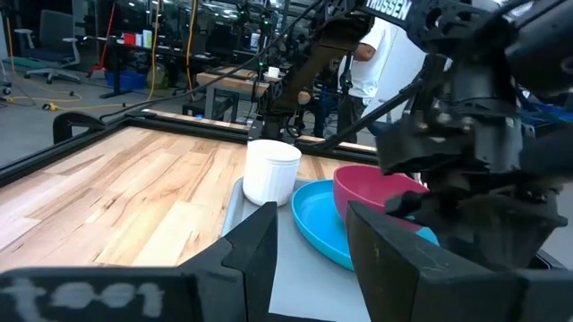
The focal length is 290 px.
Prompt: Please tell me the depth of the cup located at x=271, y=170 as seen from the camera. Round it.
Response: Close to 43 centimeters.

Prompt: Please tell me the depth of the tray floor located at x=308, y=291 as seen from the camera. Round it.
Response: Close to 31 centimeters.

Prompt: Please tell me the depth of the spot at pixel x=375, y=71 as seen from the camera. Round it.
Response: Close to 232 centimeters.

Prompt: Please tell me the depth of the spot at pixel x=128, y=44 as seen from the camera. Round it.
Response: Close to 361 centimeters.

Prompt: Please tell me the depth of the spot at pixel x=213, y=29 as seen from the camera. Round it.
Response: Close to 365 centimeters.

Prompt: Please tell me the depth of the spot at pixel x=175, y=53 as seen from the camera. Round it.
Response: Close to 370 centimeters.

